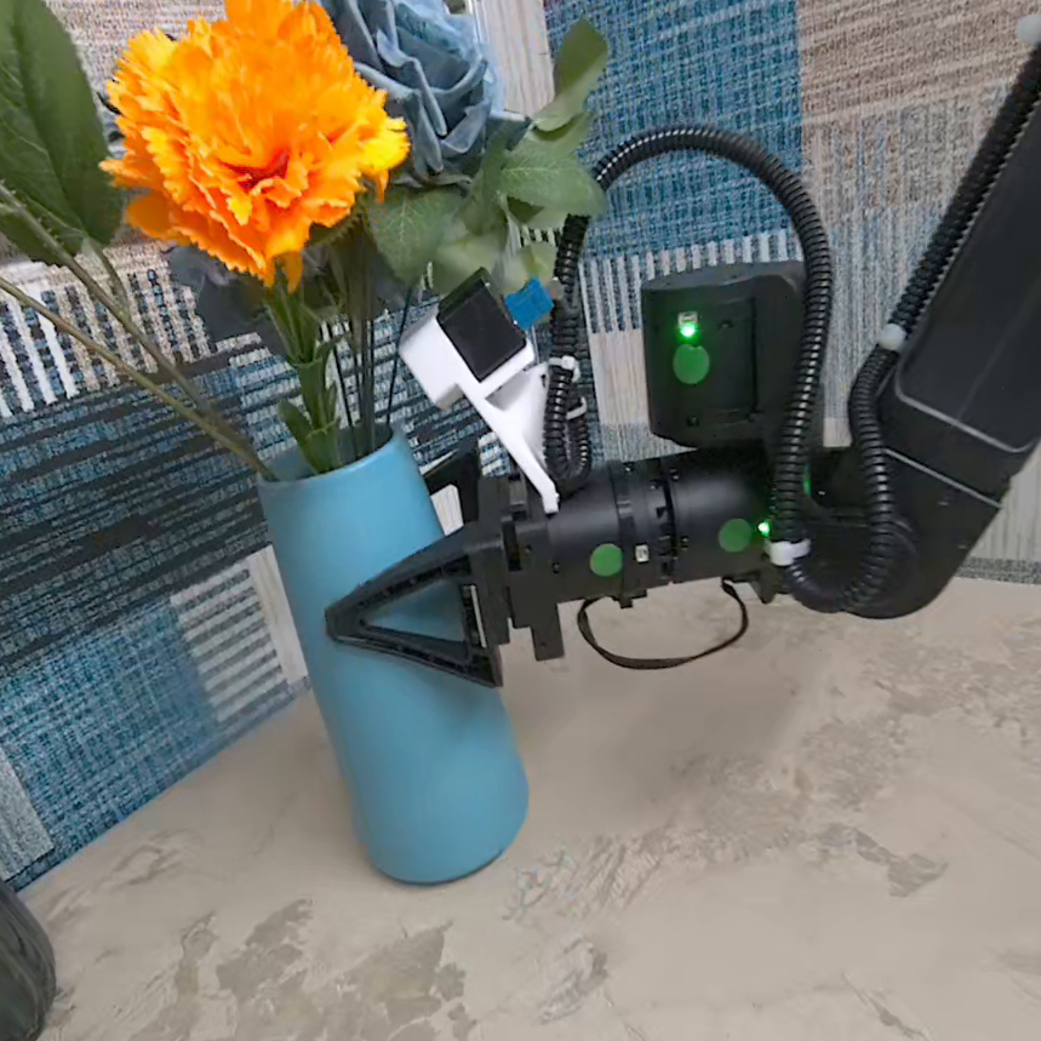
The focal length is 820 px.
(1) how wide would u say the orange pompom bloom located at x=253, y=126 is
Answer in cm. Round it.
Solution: 9cm
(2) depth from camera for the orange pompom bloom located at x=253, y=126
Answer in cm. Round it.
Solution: Around 28cm.
